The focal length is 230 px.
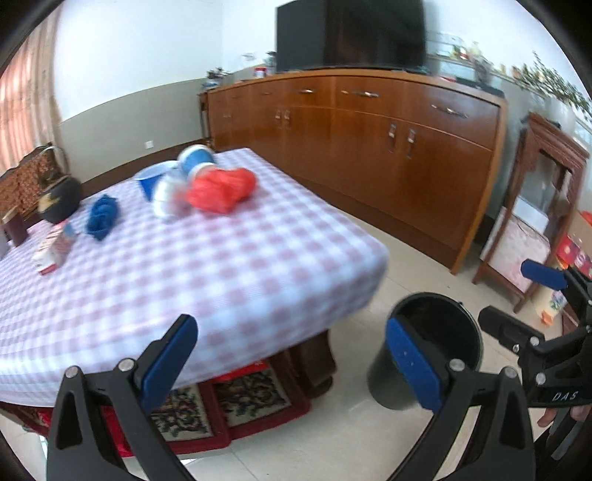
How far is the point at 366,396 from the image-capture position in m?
0.47

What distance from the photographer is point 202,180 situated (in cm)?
25.9

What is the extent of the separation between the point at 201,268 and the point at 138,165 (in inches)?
105.00

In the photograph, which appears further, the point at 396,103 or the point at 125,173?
the point at 125,173

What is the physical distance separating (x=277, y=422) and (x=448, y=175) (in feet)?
3.12

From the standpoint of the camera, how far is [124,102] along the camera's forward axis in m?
1.52

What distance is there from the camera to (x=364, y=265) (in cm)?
21.3

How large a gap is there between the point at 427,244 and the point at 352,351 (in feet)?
2.03

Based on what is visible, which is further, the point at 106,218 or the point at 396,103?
the point at 396,103

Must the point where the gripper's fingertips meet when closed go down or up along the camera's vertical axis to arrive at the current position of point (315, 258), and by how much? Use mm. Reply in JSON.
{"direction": "up", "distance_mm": 28}

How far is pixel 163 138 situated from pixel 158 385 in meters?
2.82

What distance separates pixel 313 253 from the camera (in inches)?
8.53

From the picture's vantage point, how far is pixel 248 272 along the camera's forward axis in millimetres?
199

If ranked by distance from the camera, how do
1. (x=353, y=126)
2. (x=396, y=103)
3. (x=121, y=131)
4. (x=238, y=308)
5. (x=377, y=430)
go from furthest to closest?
(x=121, y=131)
(x=353, y=126)
(x=396, y=103)
(x=377, y=430)
(x=238, y=308)

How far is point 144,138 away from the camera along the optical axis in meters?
1.93

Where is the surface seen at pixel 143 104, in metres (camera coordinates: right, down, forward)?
(-1.598, -1.610, 1.685)

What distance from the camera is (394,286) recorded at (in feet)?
2.55

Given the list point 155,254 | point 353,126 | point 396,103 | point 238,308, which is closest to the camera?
point 238,308

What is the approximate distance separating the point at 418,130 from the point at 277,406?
1.00 m

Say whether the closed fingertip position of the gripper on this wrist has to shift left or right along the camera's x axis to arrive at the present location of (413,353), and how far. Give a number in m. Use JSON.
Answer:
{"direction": "right", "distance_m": 0.051}

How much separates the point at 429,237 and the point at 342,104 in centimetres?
72.9

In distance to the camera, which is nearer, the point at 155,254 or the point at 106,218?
the point at 155,254

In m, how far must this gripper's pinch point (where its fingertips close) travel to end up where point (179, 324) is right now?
0.06

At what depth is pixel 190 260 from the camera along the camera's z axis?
214 mm

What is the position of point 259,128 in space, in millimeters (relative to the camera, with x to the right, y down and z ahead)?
(-209, -878, 1425)

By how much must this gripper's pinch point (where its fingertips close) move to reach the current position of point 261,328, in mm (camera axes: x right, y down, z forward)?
(-24, 30, 53)

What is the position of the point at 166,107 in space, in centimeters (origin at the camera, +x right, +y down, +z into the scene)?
(-138.3, -163.0, 188.8)
